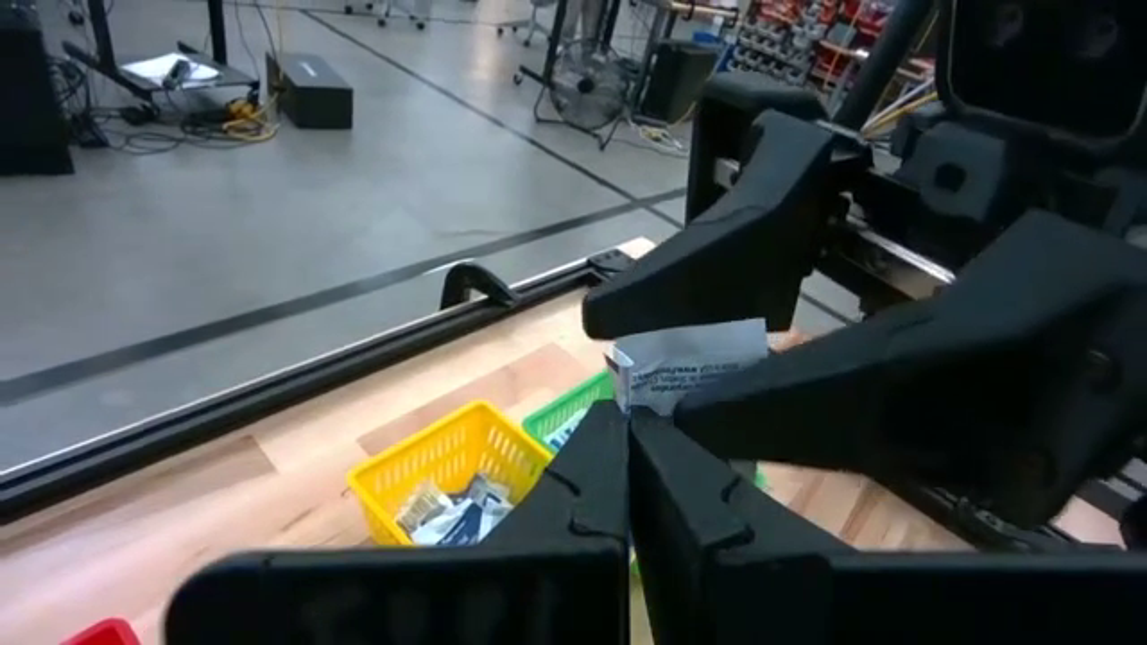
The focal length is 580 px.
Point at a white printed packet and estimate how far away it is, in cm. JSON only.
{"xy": [690, 364], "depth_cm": 11.1}
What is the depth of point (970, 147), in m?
0.139
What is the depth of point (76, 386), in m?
1.388
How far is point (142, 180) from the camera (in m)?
2.197
